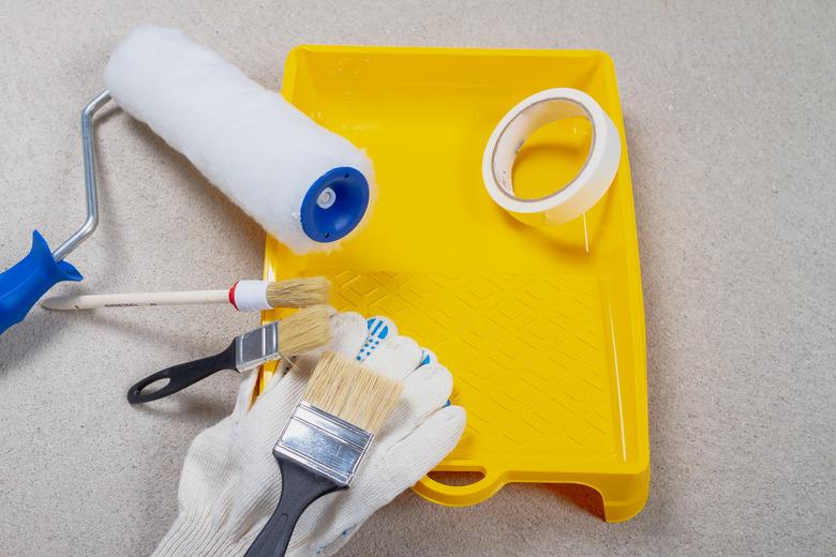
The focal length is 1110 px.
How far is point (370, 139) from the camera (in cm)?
92.7
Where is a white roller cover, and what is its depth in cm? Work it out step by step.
Pixel: (229, 129)
Opposite edges: (120, 45), (367, 214)
Span in pixels = sqrt((367 - 120)**2 + (214 - 45)**2) = 299 px
True span ~ 21.7 cm
Distance = focal length * true span / span in pixels = 1110 * 21.7 / 299 = 80.6 cm
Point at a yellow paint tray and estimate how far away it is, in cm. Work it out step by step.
Pixel: (492, 265)
Opposite edges: (389, 49), (617, 518)
Span in pixels = sqrt((617 - 389)**2 + (518 - 49)**2) = 521 px
True span ~ 41.1 cm
Distance = focal length * true span / span in pixels = 1110 * 41.1 / 521 = 87.6 cm
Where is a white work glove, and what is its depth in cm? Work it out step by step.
Pixel: (254, 473)
Opposite edges: (155, 551), (451, 379)
Span in pixels = sqrt((451 - 155)**2 + (551 - 379)**2) = 342 px
True span ~ 23.0 cm
Distance = focal length * true span / span in pixels = 1110 * 23.0 / 342 = 74.6 cm
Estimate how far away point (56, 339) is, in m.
0.871
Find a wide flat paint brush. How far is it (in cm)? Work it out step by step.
Pixel: (243, 352)
Opposite edges: (128, 397), (329, 320)
Span in pixels = sqrt((329 - 128)**2 + (397 - 320)**2) = 215 px
True span ~ 14.6 cm
Distance = focal length * true span / span in pixels = 1110 * 14.6 / 215 = 75.4 cm
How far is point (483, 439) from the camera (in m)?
0.820
